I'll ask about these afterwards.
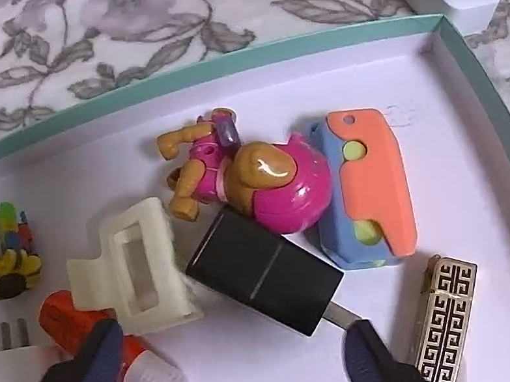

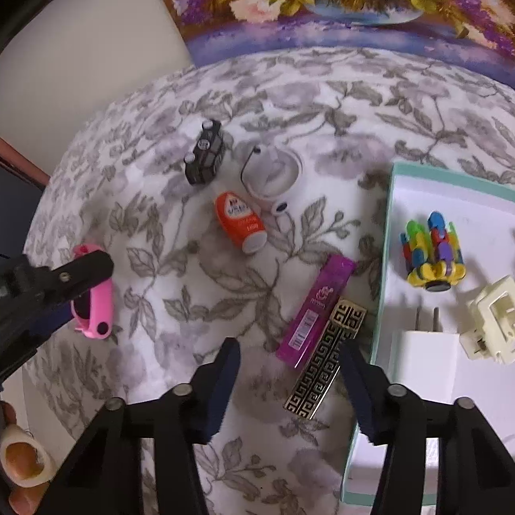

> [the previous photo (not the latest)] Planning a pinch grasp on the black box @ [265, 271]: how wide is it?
About 2.7 cm.
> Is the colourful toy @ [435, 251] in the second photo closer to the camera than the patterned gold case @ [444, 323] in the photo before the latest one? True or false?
True.
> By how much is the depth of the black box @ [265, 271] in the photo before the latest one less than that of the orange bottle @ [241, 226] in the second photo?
3.1 cm.
